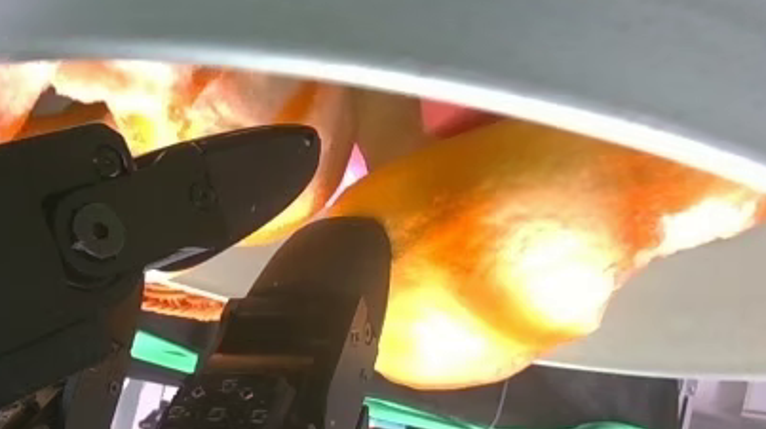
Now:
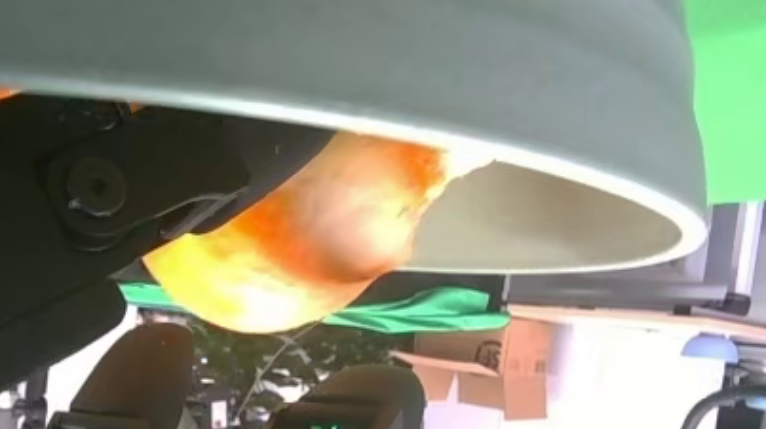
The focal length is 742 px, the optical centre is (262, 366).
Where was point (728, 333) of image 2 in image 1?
out of view
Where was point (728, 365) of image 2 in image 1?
out of view
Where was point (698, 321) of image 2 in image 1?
out of view
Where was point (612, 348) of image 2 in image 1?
out of view
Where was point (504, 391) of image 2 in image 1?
out of view
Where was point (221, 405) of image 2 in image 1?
out of view
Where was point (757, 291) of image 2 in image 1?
out of view
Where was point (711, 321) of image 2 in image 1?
out of view
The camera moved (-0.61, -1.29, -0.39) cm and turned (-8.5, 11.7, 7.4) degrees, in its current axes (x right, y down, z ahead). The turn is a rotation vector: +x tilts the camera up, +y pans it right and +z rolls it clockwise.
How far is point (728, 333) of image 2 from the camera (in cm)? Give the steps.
Same point in image 1: out of view, so can't triangulate
Estimated depth ≈ 177.9 cm
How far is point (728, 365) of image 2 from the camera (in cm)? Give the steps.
Same point in image 1: out of view, so can't triangulate
Estimated depth ≈ 191.7 cm
